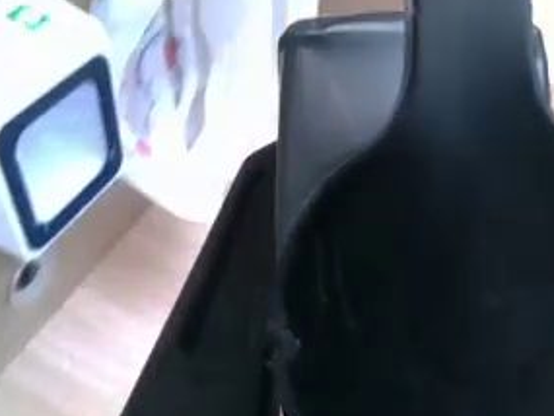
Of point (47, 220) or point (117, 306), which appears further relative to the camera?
point (117, 306)

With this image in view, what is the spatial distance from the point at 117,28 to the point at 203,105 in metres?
0.234

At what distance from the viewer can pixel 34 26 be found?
0.323m

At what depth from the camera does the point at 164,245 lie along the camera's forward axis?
25.89 inches

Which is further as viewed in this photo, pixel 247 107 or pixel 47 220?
pixel 247 107

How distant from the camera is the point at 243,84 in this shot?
2.022 feet

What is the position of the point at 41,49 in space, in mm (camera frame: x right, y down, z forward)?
(-114, -77, 317)

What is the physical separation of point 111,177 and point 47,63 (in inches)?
4.02

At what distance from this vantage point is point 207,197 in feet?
1.760

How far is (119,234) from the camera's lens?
646mm

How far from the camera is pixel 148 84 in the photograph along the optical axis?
53.2 centimetres

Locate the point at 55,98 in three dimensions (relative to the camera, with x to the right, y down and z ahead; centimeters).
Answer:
(-10.9, -5.5, 32.5)

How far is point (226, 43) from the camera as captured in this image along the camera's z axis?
0.596 metres

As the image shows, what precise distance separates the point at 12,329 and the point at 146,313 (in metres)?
0.117

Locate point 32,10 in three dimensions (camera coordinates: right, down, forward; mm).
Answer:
(-122, -99, 328)

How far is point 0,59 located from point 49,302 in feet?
1.053

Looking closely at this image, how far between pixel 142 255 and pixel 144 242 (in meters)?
0.016

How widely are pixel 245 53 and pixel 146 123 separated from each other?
0.121 meters

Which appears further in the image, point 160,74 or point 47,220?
point 160,74

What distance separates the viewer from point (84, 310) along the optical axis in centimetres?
60.3

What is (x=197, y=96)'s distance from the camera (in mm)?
612
